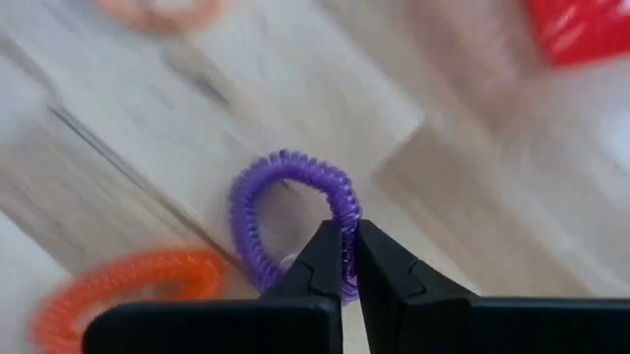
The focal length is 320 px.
Report the depth value at the spot at pixel (600,57).
~111 mm
Work out how far the spot at pixel (511,127) is from the spot at pixel (291,89).
~90 mm
i need the depth for the spot at pixel (313,185)
~111 mm
What's the distance from my viewpoint to the spot at pixel (74,37)?
~115 mm
Please estimate how far the spot at pixel (600,57) lies from the spot at pixel (313,185).
~110 mm
depth from camera for the spot at pixel (291,89)
~122 mm
Tell me how far it is between the spot at pixel (449,186) and the spot at pixel (179,178).
~104 mm
